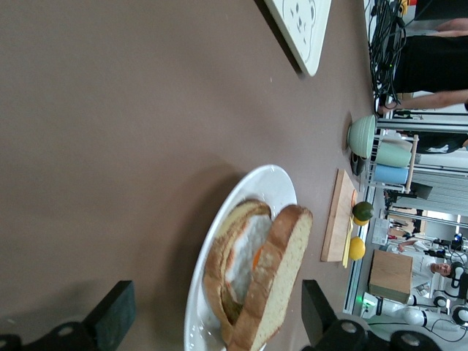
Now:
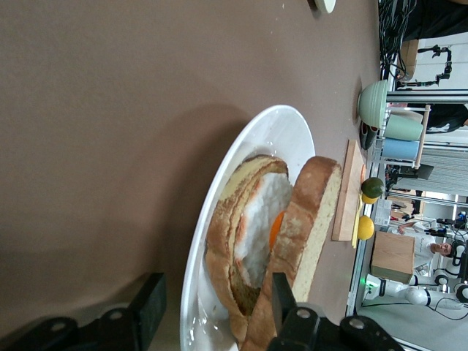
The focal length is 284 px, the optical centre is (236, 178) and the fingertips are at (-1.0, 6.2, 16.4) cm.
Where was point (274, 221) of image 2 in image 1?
[256, 252]
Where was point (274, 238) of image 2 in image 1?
[254, 267]
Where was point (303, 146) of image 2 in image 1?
[285, 190]
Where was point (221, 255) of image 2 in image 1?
[215, 278]
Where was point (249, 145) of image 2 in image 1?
[240, 194]
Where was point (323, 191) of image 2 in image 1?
[290, 234]
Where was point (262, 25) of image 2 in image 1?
[253, 100]
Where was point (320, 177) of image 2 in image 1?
[288, 224]
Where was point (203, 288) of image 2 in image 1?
[201, 303]
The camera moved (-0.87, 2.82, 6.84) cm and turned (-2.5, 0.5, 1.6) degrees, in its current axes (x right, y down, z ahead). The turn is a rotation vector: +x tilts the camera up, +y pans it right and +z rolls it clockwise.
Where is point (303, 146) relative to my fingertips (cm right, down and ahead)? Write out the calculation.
Same point in image 1: (285, 190)
Lens distortion: small
With the camera's turn undone = (285, 190) rotated by (2.5, -0.5, -1.6) degrees = (283, 176)
Shift in y = 176 - 146 = 30 px
Pixels from centre = 176 - 178 = -2 px
Depth = (focal length * move down - pixels from centre * move ahead) / shift = (284 * 2.82 - (-2) * 6.84) / 30 = (800.88 - (-13.68)) / 30 = 814.56 / 30 = 27.2 cm
Right of the camera = (x - centre x) * depth / focal length = (303 - 236) * 27.2 / 284 = 6.4 cm
Down from the camera = (y - centre y) * depth / focal length = (146 - 178) * 27.2 / 284 = -3.1 cm
From the fingertips = (right, down, depth) - fingertips = (6.4, -3.1, 27.2) - (-1.0, 6.2, 16.4) = (7.4, -9.3, 10.8) cm
Is that point where the fingertips would close? no
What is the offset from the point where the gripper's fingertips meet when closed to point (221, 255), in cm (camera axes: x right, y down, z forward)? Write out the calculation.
Same point in image 1: (215, 278)
Lens distortion: small, but the point shifts too little to triangulate reliably
Depth ~ 18.7 cm
Right of the camera = (x - centre x) * depth / focal length = (221 - 236) * 18.7 / 284 = -1.0 cm
Down from the camera = (y - centre y) * depth / focal length = (255 - 178) * 18.7 / 284 = 5.1 cm
From the fingertips = (right, down, depth) - fingertips = (-1.0, 5.1, 18.7) - (-1.0, 6.2, 16.4) = (0.0, -1.1, 2.3) cm
Is that point where the fingertips would close? no
